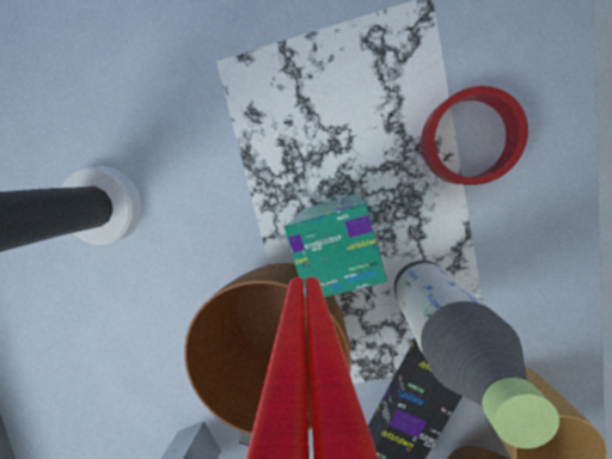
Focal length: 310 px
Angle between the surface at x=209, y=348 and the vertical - 5 degrees
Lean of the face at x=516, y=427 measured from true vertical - 90 degrees
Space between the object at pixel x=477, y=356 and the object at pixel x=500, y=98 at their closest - 3.4 inches
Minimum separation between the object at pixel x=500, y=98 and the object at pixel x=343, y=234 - 3.1 inches
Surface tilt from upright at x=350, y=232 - 90 degrees
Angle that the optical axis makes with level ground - 79 degrees
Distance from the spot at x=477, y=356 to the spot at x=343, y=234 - 4.3 inches
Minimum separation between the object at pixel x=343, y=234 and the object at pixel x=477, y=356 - 1.8 inches
